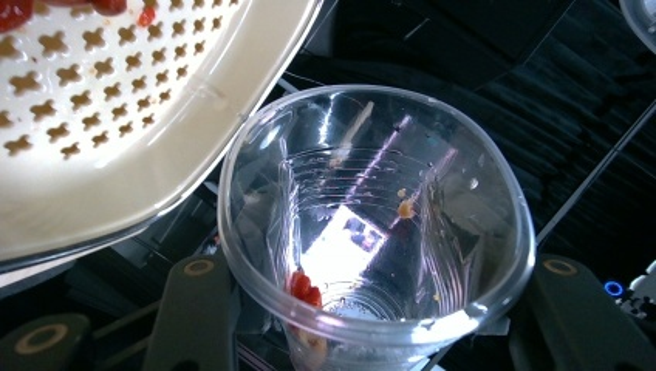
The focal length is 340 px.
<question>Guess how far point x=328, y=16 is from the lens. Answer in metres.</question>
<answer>2.207</answer>
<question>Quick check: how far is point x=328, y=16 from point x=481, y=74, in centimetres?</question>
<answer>106.8</answer>
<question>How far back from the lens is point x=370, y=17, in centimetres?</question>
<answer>194.1</answer>
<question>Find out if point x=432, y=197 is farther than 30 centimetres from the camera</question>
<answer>no</answer>
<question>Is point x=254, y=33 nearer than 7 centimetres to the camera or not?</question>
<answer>no</answer>
